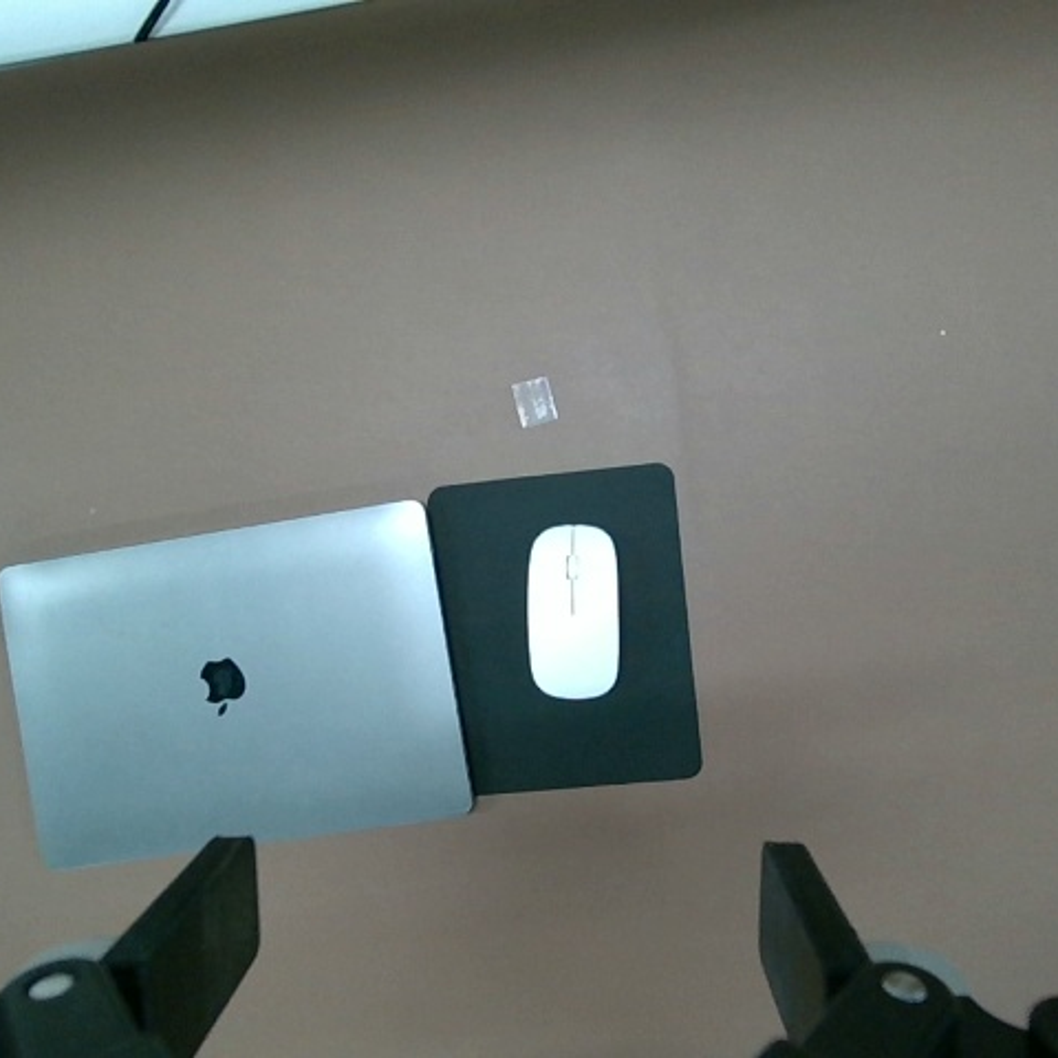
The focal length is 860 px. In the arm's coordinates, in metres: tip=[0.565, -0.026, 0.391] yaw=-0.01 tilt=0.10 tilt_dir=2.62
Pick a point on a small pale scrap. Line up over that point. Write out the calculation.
Small pale scrap: pixel (536, 402)
Going straight down, the gripper lands at: (602, 609)
Error right in the picture ≈ -0.039 m
Error up in the picture ≈ 0.136 m
Picture right, in the arm's axes = (cos(yaw), sin(yaw)) = (cos(-0.01), sin(-0.01)) = (1.000, -0.010)
Picture up, in the arm's axes = (-sin(yaw), cos(yaw)) = (0.010, 1.000)
Move = error right × picture right + error up × picture up = -0.039 × (1.000, -0.010) + 0.136 × (0.010, 1.000) = (-0.038, 0.136) m
Goal = tip + move = (0.565, -0.026) + (-0.038, 0.136) = (0.527, 0.110) m
Distance to move = √((-0.038)² + 0.136²) = 0.141 m
Lined up to begin with (within 0.02 m)? 0.141 ≥ 0.02, so no
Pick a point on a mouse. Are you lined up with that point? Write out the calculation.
Mouse: pixel (574, 611)
Going straight down, the gripper lands at: (602, 609)
Error right in the picture ≈ -0.018 m
Error up in the picture ≈ -0.001 m
Picture right, in the arm's axes = (cos(yaw), sin(yaw)) = (cos(-0.01), sin(-0.01)) = (1.000, -0.010)
Picture up, in the arm's axes = (-sin(yaw), cos(yaw)) = (0.010, 1.000)
Move = error right × picture right + error up × picture up = -0.018 × (1.000, -0.010) + (-0.001) × (0.010, 1.000) = (-0.018, -0.001) m
Goal = tip + move = (0.565, -0.026) + (-0.018, -0.001) = (0.547, -0.027) m
Distance to move = √((-0.018)² + (-0.001)²) = 0.018 m
Lined up (within 0.02 m)? 0.018 < 0.02, so yes
